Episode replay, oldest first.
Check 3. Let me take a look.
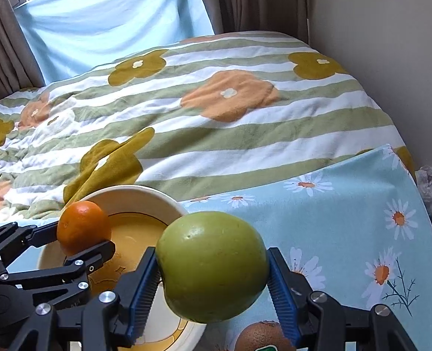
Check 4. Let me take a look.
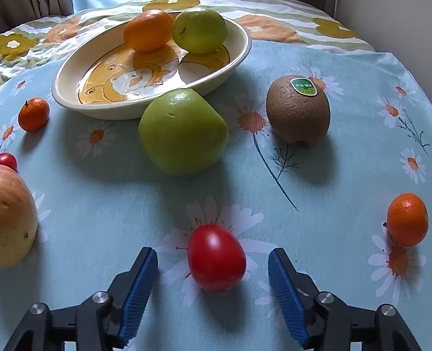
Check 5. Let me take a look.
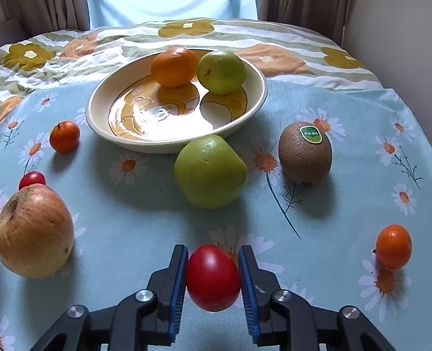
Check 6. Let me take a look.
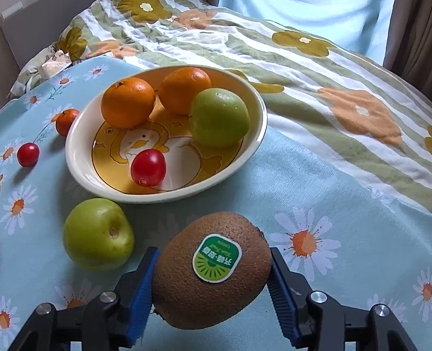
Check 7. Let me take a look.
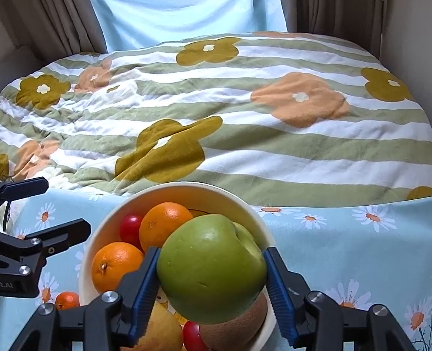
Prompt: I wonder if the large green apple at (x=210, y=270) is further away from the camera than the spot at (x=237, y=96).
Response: No.

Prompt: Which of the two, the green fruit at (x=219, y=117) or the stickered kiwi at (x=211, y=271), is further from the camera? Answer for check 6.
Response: Ranking the green fruit at (x=219, y=117) and the stickered kiwi at (x=211, y=271) by depth, the farther comes out as the green fruit.

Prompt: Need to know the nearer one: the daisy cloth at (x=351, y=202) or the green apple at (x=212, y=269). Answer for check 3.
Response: Of the daisy cloth at (x=351, y=202) and the green apple at (x=212, y=269), the lower depth value goes to the green apple.

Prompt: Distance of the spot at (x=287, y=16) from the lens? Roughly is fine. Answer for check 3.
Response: By my estimate, the spot at (x=287, y=16) is 101 centimeters from the camera.

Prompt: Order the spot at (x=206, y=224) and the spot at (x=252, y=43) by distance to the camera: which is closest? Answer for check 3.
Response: Of the spot at (x=252, y=43) and the spot at (x=206, y=224), the one nearer the lens is the spot at (x=206, y=224).

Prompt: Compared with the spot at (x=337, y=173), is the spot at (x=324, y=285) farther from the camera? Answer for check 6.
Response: No.

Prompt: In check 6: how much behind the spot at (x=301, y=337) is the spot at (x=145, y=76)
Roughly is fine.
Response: Relative to the camera, the spot at (x=145, y=76) is deeper than the spot at (x=301, y=337) by 21 centimeters.

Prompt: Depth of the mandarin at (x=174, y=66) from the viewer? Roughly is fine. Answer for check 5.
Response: The mandarin at (x=174, y=66) has a depth from the camera of 24 centimeters.

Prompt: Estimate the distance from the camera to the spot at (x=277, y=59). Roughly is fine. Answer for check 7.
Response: From the lens, the spot at (x=277, y=59) is about 75 centimeters away.

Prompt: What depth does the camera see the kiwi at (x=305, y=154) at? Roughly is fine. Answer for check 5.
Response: The camera sees the kiwi at (x=305, y=154) at a depth of 17 centimeters.

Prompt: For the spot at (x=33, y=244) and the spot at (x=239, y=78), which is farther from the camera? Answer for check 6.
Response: Of the two, the spot at (x=33, y=244) and the spot at (x=239, y=78), the farther is the spot at (x=239, y=78).

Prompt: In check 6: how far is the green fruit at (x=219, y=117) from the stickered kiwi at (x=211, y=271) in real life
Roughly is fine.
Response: The direct distance between the stickered kiwi at (x=211, y=271) and the green fruit at (x=219, y=117) works out to 13 centimeters.

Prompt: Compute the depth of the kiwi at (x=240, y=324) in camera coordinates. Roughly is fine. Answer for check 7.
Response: The camera depth at the kiwi at (x=240, y=324) is 14 centimeters.

